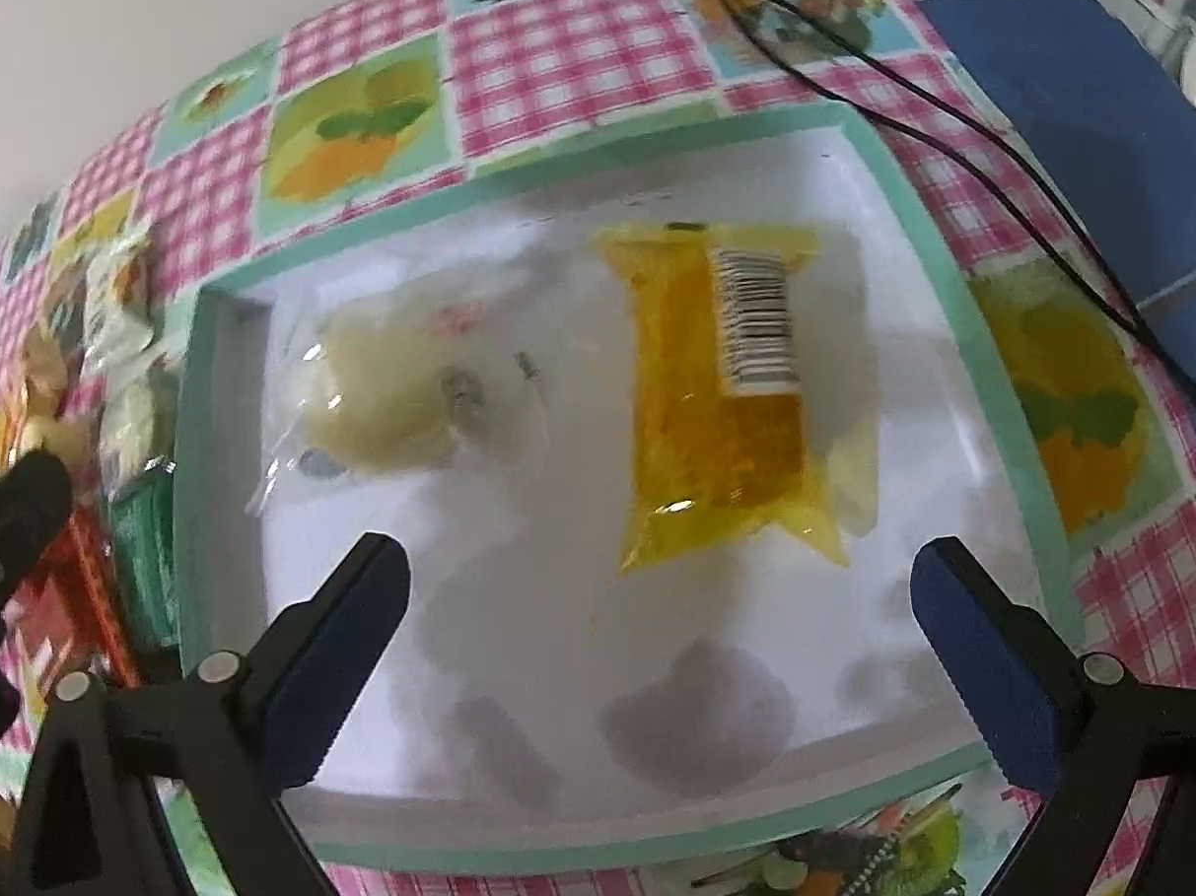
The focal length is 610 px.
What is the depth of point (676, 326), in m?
0.168
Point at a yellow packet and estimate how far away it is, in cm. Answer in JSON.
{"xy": [723, 464], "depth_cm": 15.5}
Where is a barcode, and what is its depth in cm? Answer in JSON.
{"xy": [750, 282], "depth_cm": 16.4}
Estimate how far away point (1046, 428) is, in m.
0.190
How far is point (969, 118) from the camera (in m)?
0.237
